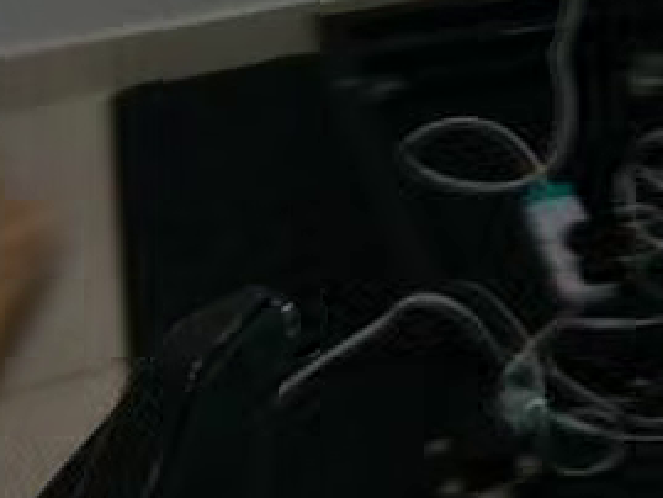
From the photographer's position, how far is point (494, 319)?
1.054 metres

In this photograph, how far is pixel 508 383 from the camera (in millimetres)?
972

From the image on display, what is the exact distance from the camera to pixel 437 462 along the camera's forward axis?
3.120ft

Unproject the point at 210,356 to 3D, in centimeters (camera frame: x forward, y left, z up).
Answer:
(9.0, 1.0, -0.9)

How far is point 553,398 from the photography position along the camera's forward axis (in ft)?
3.206

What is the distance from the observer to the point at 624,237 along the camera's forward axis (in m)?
1.096

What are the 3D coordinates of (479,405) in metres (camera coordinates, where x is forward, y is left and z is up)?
(0.991, -0.147, -0.154)

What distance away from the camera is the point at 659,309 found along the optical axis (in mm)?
1033

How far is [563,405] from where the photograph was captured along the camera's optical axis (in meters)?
0.971

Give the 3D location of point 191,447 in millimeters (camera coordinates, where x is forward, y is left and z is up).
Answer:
(83, 11, -15)

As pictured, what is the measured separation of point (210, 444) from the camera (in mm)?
86

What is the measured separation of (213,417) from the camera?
0.087m
